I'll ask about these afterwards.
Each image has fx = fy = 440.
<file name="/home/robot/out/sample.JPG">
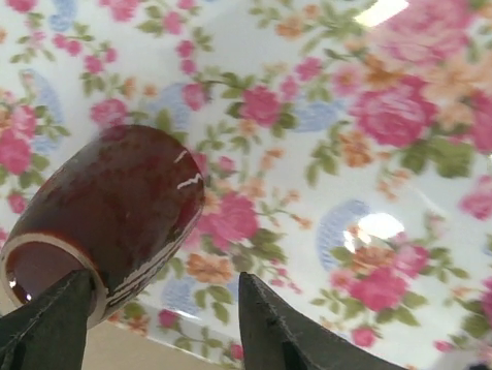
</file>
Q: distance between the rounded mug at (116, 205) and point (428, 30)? 13.5 cm
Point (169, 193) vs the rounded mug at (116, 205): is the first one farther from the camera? Yes
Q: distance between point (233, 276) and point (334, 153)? 8.3 cm
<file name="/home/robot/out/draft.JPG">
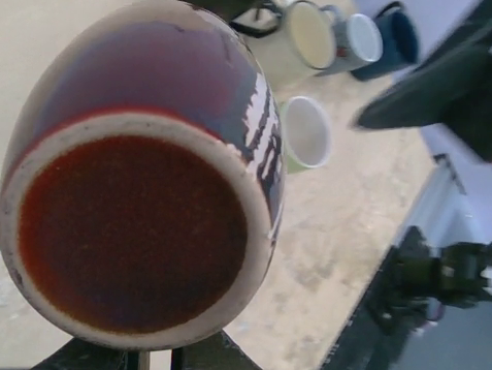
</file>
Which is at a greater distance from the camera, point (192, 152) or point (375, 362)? Point (375, 362)
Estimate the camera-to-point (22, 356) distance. 36.0 cm
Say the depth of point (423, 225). 83.2 cm
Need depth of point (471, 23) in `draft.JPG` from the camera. 24.8 cm
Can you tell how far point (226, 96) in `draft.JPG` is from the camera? 7.9 cm
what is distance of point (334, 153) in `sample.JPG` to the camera 20.2 cm
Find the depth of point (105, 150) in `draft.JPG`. 6.9 cm
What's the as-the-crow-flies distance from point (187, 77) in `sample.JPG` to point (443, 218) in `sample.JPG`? 12.9 cm
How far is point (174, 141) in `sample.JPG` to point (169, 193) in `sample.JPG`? 3.2 cm
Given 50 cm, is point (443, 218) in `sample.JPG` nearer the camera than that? Yes
